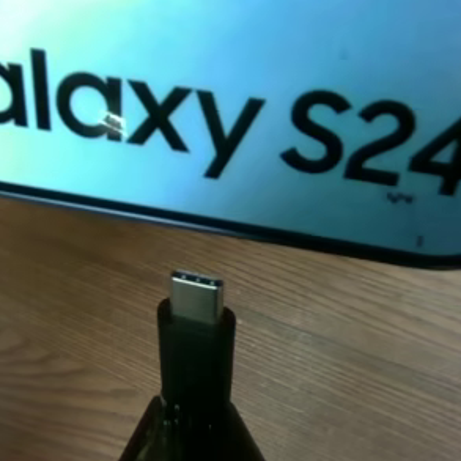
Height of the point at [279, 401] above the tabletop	0.0 cm
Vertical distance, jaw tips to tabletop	28.4 cm
